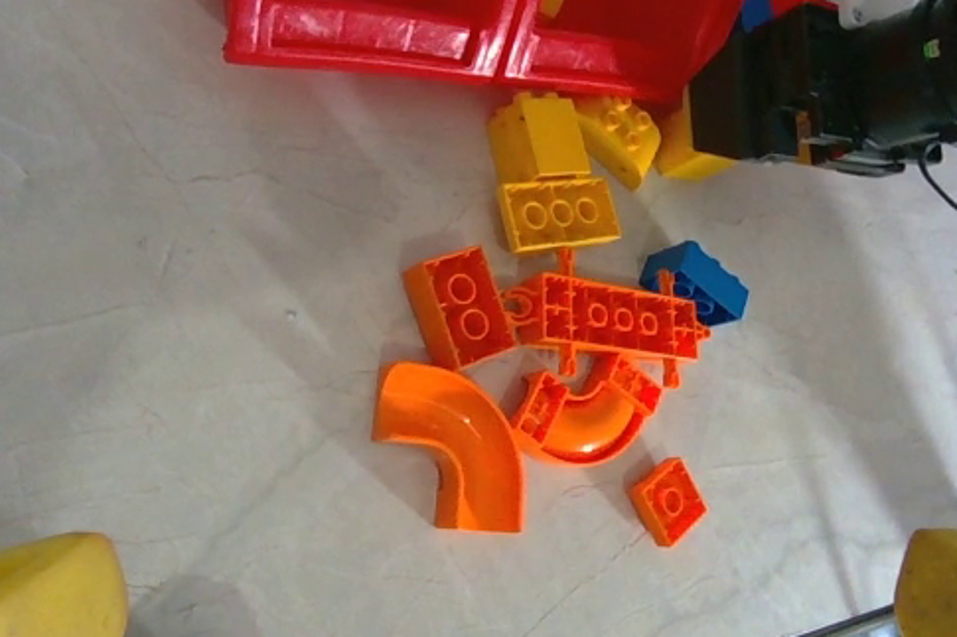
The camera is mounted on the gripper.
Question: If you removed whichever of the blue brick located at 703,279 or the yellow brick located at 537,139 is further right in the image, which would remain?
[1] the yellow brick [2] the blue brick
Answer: 1

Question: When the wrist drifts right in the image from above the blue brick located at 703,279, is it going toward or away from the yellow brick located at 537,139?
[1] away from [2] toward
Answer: 1

